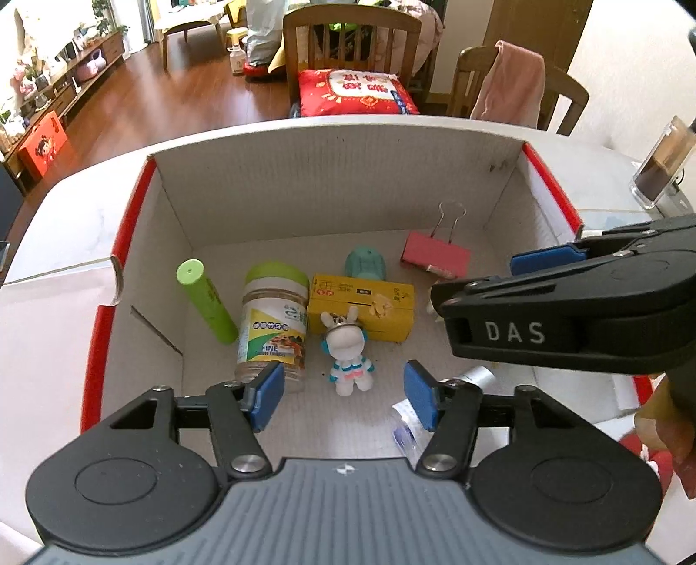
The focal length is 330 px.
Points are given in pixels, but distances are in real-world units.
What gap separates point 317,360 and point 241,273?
0.094 metres

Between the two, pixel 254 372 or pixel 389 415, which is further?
pixel 389 415

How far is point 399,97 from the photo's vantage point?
32.08 inches

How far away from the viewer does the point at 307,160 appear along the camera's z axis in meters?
0.211

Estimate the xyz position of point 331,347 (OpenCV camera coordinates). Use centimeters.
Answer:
(-0.8, 3.5, 20.0)

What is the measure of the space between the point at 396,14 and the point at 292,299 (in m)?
1.076

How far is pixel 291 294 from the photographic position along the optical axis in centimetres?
20.3

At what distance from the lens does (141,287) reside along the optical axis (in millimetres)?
162

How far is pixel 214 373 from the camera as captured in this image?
21.4cm

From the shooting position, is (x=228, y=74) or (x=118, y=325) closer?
(x=118, y=325)

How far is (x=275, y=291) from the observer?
0.200 metres

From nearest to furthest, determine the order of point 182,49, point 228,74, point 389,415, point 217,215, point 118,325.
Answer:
point 118,325, point 389,415, point 217,215, point 228,74, point 182,49

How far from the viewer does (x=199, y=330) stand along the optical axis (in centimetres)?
22.9

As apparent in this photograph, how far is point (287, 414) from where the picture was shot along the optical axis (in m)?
0.203

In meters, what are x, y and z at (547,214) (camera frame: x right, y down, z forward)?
(0.143, -0.053, 0.192)

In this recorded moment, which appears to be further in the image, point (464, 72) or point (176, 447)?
point (464, 72)

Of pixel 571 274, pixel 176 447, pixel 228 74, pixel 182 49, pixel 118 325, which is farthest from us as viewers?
pixel 182 49

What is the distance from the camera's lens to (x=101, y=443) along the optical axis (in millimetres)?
55

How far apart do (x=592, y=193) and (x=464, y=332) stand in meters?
0.429

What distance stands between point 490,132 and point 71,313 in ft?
1.290

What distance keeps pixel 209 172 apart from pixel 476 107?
81.2 centimetres

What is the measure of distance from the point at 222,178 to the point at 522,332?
8.16 inches

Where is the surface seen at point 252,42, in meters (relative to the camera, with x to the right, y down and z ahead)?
(-0.631, -1.720, 1.701)
